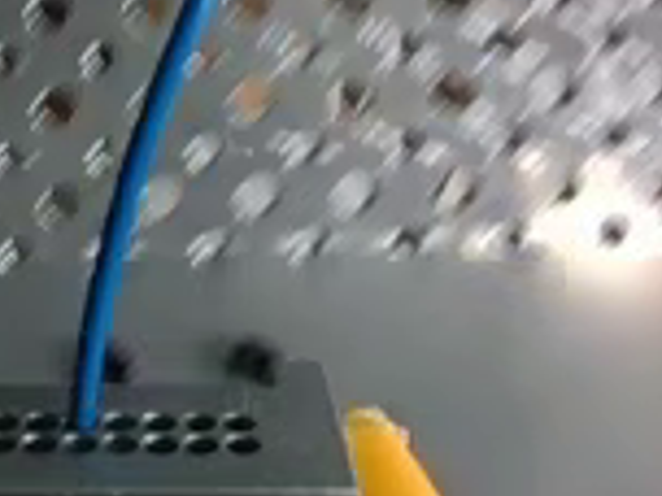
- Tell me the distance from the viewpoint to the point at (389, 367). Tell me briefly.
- In camera coordinates, the point at (389, 367) has a depth of 273 mm.
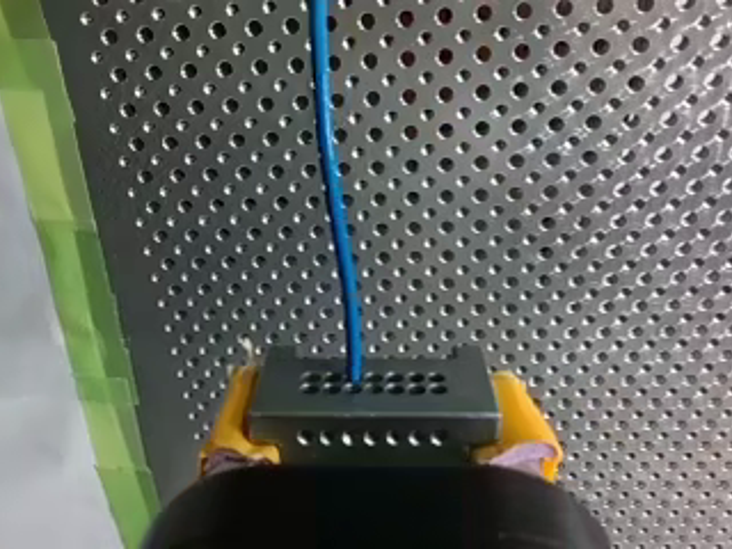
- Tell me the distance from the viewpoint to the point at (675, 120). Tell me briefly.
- In camera coordinates, the point at (675, 120) has a depth of 384 mm.
